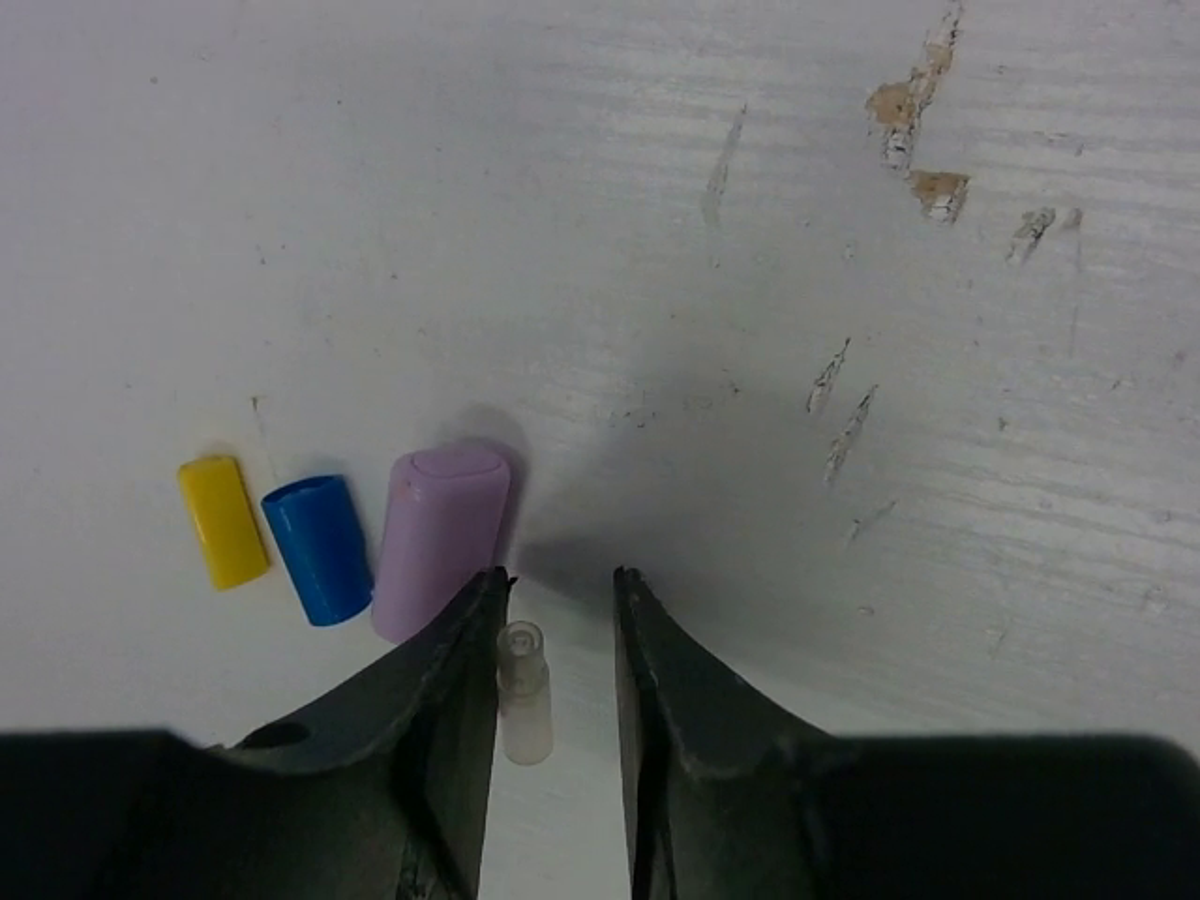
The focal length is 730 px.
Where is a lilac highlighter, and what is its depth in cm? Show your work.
Position in the image: (447, 492)
Opposite edges: (383, 536), (496, 552)
Size in the image = √((496 − 383)² + (552 − 536)²) = 114 px
Real size ≈ 2.3 cm
Depth = focal length × real size / size in the image = 730 × 2.3 / 114 = 14.7 cm
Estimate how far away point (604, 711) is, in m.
0.164
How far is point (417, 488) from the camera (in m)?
0.134
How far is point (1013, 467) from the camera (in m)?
0.119
